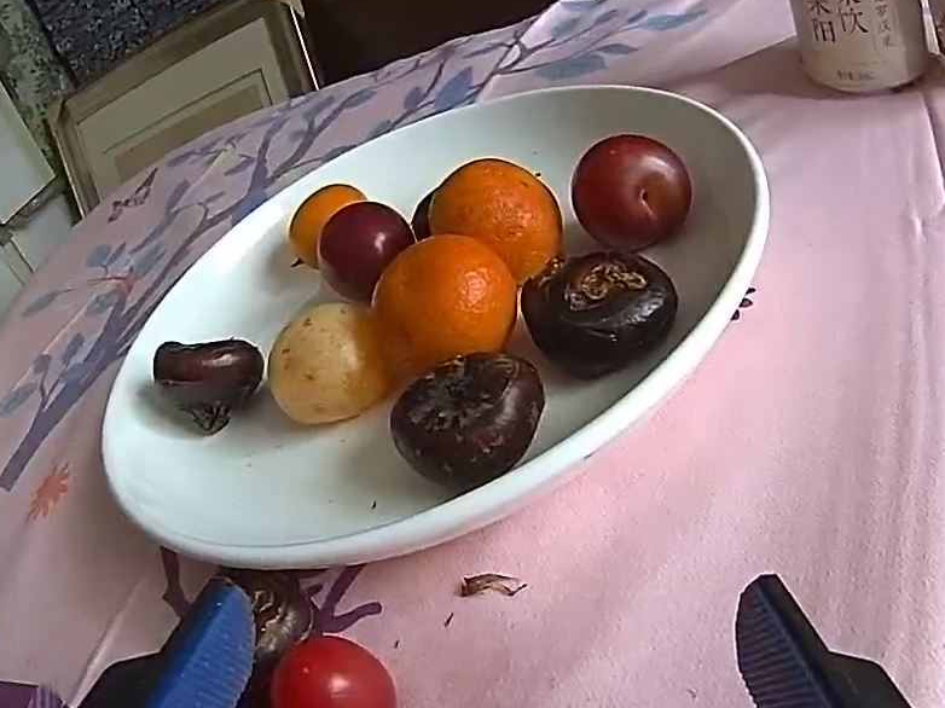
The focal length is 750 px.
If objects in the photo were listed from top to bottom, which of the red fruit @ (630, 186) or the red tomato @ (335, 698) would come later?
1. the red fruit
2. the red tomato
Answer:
2
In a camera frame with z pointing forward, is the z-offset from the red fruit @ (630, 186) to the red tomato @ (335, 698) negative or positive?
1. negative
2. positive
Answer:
1
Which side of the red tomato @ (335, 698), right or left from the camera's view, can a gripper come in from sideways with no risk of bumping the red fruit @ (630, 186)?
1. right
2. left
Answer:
2
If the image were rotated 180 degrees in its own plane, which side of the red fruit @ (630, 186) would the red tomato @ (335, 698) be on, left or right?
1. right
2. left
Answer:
1
